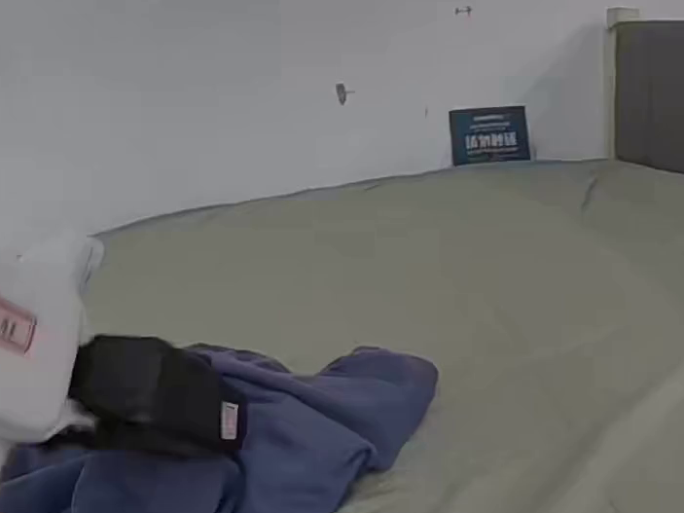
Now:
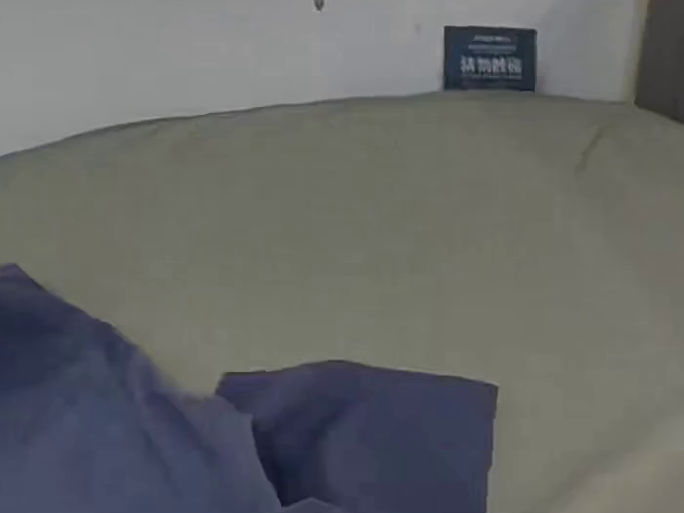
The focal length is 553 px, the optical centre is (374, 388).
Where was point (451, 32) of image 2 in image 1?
[455, 115]
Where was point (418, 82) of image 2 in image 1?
[432, 161]
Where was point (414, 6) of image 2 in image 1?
[419, 93]
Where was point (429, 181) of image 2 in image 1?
[465, 231]
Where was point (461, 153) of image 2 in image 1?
[484, 209]
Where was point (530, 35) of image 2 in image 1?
[520, 111]
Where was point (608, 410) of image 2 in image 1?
[644, 354]
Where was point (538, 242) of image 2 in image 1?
[564, 263]
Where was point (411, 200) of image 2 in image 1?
[455, 245]
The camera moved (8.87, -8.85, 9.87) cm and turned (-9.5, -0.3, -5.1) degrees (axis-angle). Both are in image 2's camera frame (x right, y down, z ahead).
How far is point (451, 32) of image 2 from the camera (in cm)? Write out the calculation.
Match in image 1: (455, 115)
Lens distortion: too large to triangulate
Depth: about 87.0 cm
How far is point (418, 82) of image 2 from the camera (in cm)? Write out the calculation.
Match in image 1: (432, 161)
Lens distortion: too large to triangulate
Depth: about 92.7 cm
